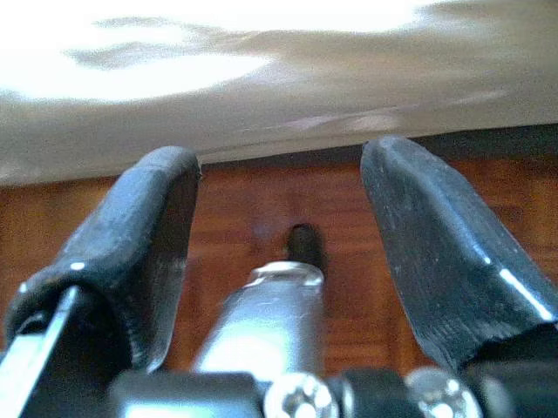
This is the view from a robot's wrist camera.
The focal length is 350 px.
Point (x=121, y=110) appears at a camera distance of 26.6cm.
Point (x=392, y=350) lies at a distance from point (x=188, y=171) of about 68.5cm.
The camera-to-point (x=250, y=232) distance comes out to 67.9cm.
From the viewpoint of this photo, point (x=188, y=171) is 8.2cm away.
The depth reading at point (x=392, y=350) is 65.7cm.
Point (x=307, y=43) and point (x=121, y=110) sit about 14.8cm from each other.
